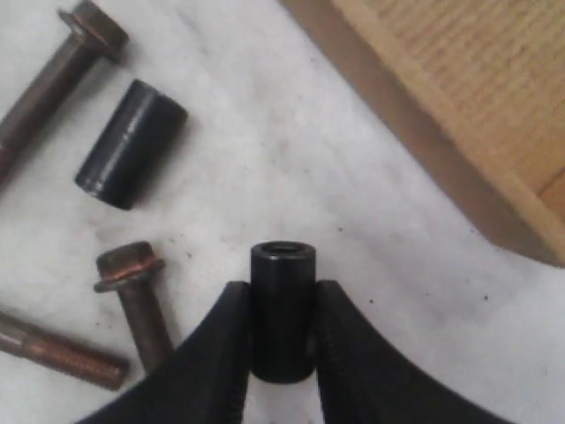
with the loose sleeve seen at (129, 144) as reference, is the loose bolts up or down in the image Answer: down
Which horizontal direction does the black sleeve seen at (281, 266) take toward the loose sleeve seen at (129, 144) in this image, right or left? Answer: left
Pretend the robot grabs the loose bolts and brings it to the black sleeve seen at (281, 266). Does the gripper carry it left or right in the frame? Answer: right
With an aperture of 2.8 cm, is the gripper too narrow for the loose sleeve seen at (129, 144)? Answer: no
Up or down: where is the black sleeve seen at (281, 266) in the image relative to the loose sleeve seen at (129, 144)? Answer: down
